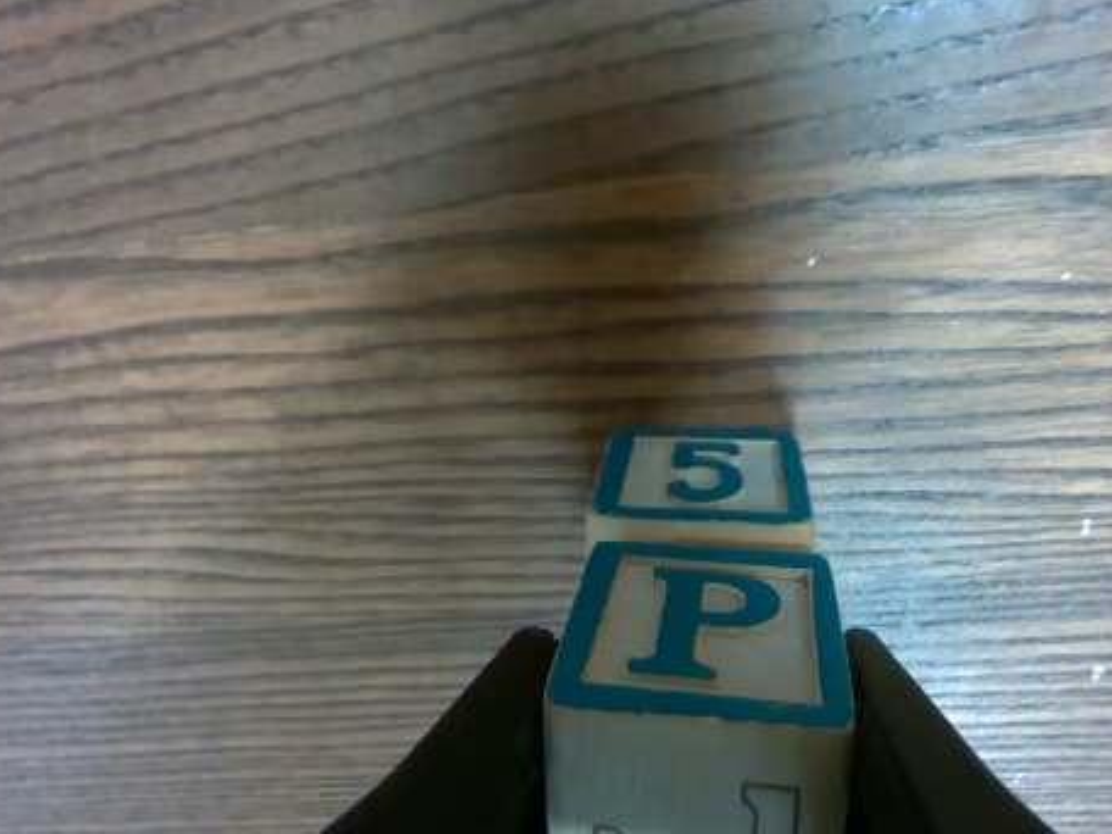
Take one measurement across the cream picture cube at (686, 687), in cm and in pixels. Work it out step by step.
Actual span ≈ 2.9 cm
Opposite edges: (547, 687), (849, 687)
Span in the image = 849 − 547 = 302 px
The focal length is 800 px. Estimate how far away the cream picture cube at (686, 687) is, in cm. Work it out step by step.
Depth = focal length × actual span / span in the image = 800 × 2.9 / 302 = 7.7 cm
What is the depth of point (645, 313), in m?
0.123
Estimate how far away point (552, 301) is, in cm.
12.4
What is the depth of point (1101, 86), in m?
0.108
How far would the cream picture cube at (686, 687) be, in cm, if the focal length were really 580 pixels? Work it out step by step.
Depth = focal length × actual span / span in the image = 580 × 2.9 / 302 = 5.6 cm
